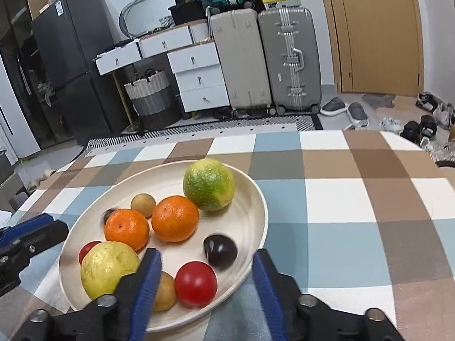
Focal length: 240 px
If a robot told to pick up whichever of the red tomato seen at <196, 280> or the big yellow-green fruit seen at <108, 262> is on the right grabbed the wrong one, which did it grab?
Answer:
The big yellow-green fruit
Would the big yellow-green fruit seen at <108, 262> survive a crop that discards the left half of the image?
Answer:
No
